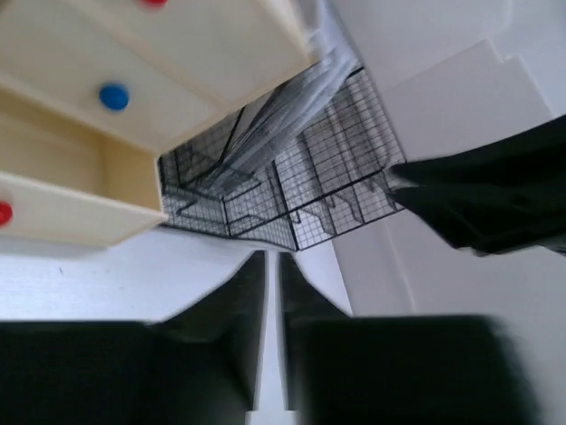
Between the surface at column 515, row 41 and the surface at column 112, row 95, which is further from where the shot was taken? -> surface at column 515, row 41
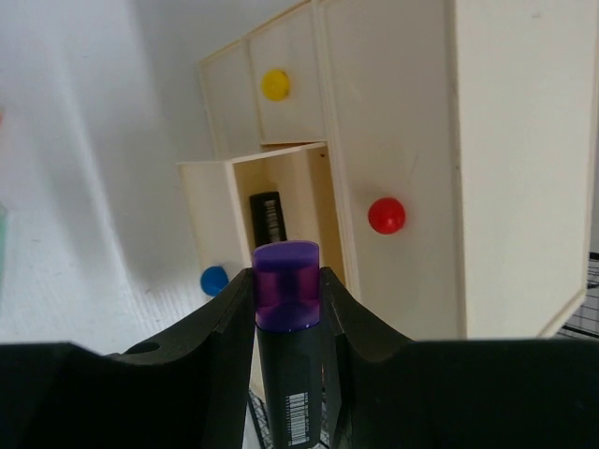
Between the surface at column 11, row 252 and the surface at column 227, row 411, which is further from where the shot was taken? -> surface at column 11, row 252
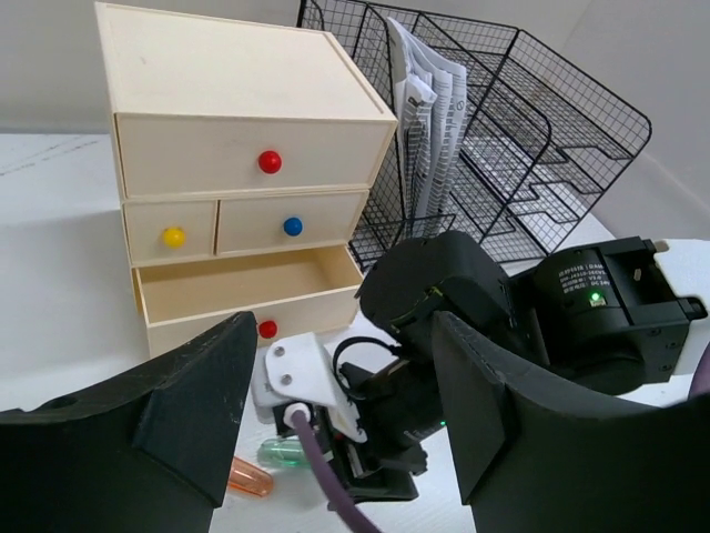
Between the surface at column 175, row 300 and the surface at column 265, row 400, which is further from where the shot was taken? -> surface at column 175, row 300
